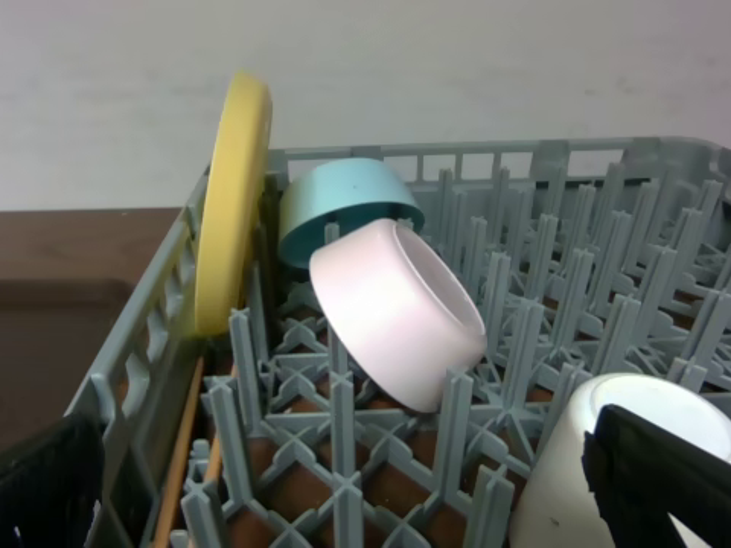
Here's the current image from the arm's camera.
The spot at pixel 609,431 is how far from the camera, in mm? 88
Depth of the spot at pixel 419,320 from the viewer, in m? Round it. 0.24
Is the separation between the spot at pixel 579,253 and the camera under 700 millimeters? Yes.
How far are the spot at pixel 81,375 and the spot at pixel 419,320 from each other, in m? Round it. 0.26
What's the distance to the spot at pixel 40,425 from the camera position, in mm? 306
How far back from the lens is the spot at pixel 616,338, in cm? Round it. 29
